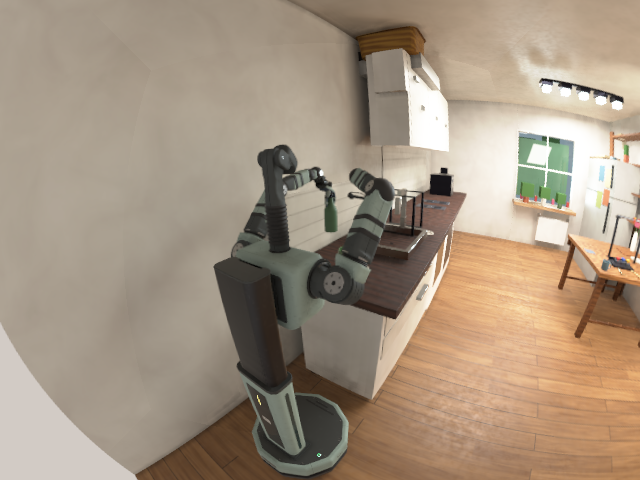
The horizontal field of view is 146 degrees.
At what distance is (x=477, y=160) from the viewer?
4.01 meters

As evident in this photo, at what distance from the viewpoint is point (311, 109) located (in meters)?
1.55

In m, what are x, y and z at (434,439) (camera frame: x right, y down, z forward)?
(0.699, 1.218, 1.073)

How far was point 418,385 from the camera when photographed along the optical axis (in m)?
1.51

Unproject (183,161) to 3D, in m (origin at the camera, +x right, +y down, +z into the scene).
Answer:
(-0.600, -0.345, 0.952)

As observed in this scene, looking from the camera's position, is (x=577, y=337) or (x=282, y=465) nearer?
(x=282, y=465)

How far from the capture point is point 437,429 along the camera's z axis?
1137 mm

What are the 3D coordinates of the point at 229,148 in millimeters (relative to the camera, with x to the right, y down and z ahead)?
(-449, -454, 1131)

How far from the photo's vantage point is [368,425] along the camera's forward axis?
1.26m

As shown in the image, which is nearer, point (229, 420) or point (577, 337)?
point (229, 420)

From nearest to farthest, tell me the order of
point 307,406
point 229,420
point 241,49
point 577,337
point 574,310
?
point 241,49 → point 307,406 → point 229,420 → point 577,337 → point 574,310

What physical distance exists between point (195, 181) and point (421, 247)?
1457 mm

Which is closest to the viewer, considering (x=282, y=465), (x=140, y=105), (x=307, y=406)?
(x=140, y=105)

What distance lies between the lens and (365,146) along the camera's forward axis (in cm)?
223.6

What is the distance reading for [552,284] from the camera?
2.38 m

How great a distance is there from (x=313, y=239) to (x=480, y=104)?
14.640ft

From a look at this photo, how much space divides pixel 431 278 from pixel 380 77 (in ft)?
6.07

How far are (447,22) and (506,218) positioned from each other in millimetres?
4000

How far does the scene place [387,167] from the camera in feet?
8.88

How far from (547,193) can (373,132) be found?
12.297ft

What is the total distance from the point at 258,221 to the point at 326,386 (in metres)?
1.35

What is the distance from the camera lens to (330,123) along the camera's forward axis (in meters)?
1.75

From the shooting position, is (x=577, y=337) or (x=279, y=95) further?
(x=577, y=337)
